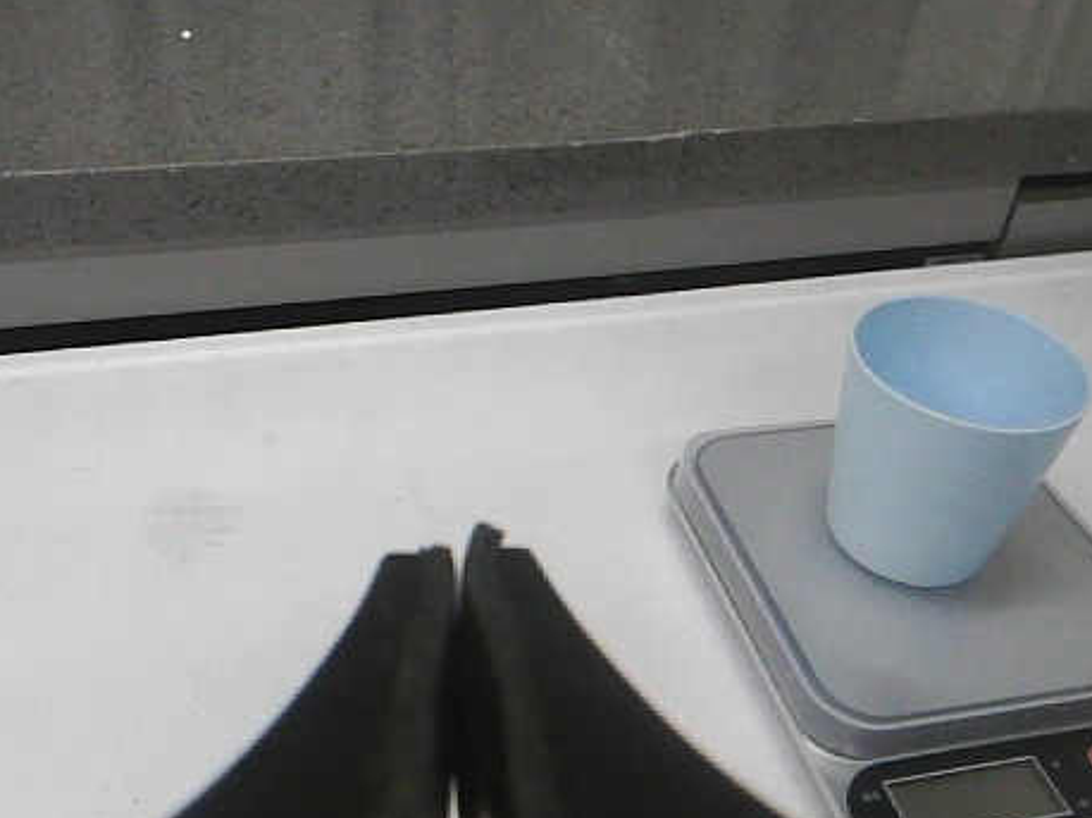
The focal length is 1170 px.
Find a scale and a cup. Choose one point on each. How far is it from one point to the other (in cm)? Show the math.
Scale: at (1007, 738), depth ~ 38.8 cm
Cup: at (964, 397), depth ~ 41.5 cm
Offset in the image plane ~ 11.1 cm
Depth offset = 41.5 - 38.8 = 2.7 cm
Total distance = sqrt(offset in the image plane**2 + depth offset**2) = sqrt(11.1**2 + 2.7**2) = 11.4 cm
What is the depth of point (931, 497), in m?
0.386
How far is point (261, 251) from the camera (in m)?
0.579
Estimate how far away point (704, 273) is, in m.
0.654
